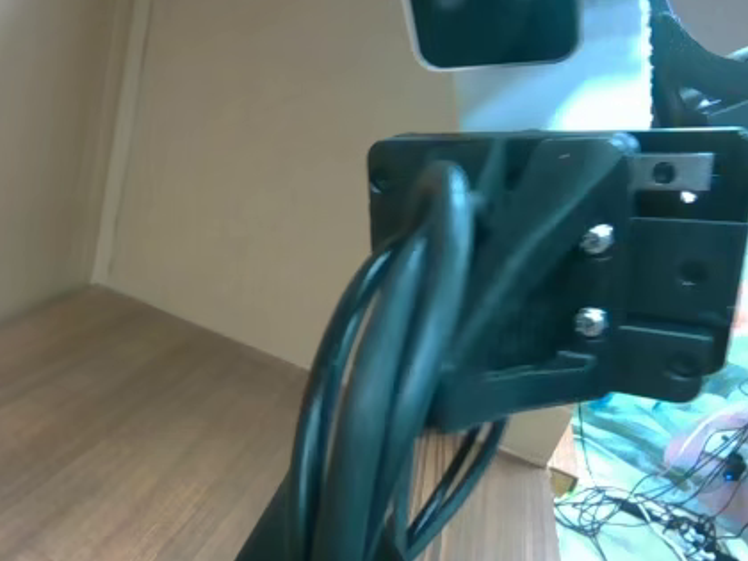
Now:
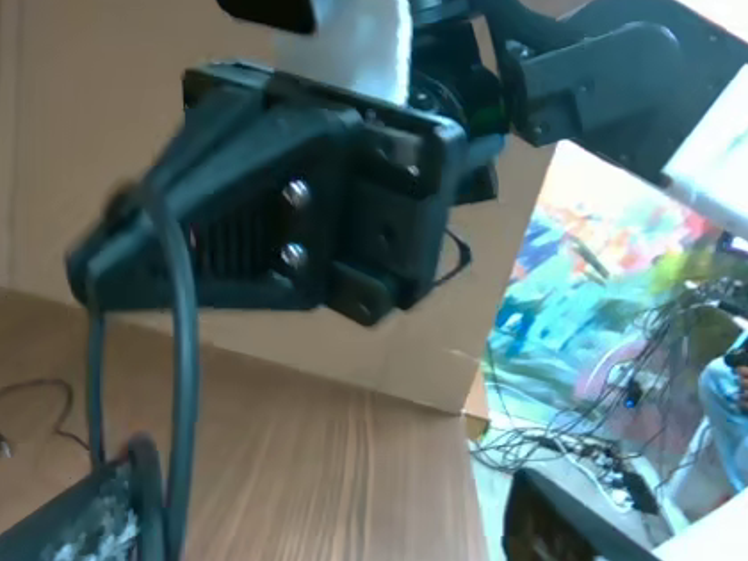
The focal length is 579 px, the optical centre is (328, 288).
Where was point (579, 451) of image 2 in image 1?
[666, 522]
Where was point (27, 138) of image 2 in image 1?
[142, 145]
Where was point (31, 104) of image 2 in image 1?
[149, 113]
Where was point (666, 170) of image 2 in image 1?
out of view
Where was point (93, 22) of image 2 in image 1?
[216, 39]
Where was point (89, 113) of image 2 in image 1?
[202, 125]
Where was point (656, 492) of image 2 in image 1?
out of view
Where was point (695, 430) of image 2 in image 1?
out of view
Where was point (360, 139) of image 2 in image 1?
moved
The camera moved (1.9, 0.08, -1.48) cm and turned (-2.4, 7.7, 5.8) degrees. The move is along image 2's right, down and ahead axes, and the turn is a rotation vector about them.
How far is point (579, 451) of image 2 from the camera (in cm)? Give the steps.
In image 1: (666, 522)
Lens distortion: small
With the camera's turn undone = (666, 522) rotated by (2.4, -7.7, -5.8) degrees = (583, 451)
Shift in x = 583 − 579 = 4 px, too small to triangulate
Depth ≈ 251.7 cm
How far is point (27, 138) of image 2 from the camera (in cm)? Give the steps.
In image 1: (142, 145)
Lens distortion: small
With the camera's turn undone = (142, 145) rotated by (2.4, -7.7, -5.8) degrees = (33, 135)
Shift in x = 33 − 27 = 6 px, too small to triangulate
Depth ≈ 85.7 cm
